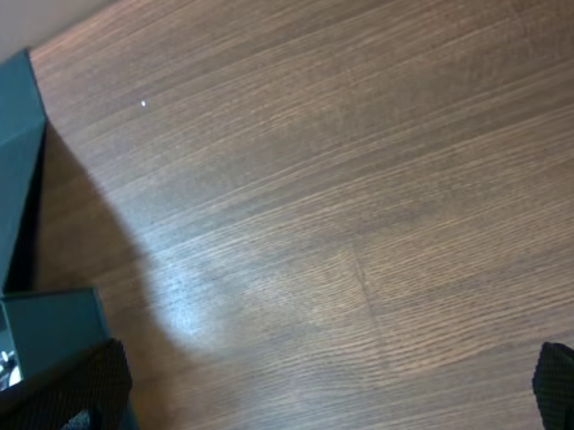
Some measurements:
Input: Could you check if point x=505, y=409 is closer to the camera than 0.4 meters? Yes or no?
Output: yes
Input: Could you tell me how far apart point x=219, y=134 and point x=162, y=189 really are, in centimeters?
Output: Straight line: 6.8 centimeters.
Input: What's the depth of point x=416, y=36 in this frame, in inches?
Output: Estimated at 11.8 inches.
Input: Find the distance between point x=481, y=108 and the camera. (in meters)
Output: Looks like 0.280 meters.
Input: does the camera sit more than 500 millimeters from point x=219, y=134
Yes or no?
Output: no
